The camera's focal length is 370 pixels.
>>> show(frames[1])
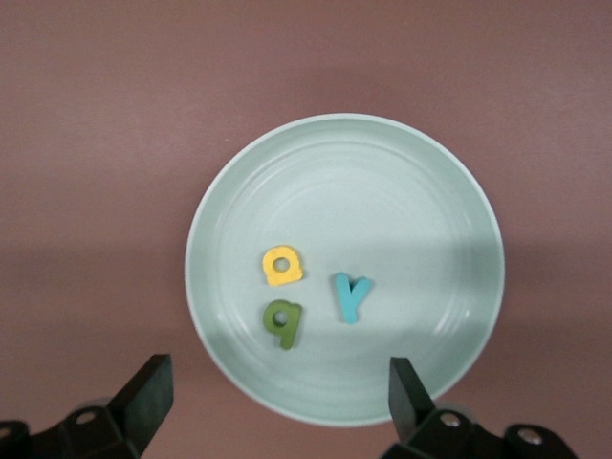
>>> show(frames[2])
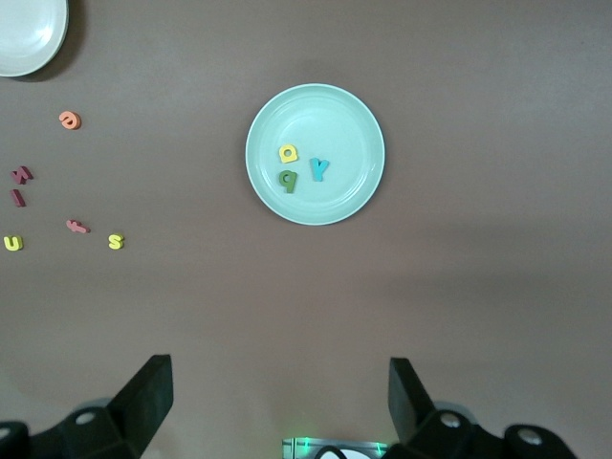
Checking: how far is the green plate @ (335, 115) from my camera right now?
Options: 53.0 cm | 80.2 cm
53.0 cm
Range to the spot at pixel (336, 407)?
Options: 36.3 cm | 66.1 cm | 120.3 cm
66.1 cm
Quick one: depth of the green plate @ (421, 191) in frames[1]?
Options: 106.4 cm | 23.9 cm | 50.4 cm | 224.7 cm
23.9 cm
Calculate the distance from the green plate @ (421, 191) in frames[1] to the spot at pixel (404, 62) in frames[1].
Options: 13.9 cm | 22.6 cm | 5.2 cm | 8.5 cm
8.5 cm
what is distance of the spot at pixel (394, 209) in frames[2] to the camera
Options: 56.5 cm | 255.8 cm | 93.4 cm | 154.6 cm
56.5 cm
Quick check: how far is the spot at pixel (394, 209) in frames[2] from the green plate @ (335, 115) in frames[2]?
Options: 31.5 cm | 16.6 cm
16.6 cm
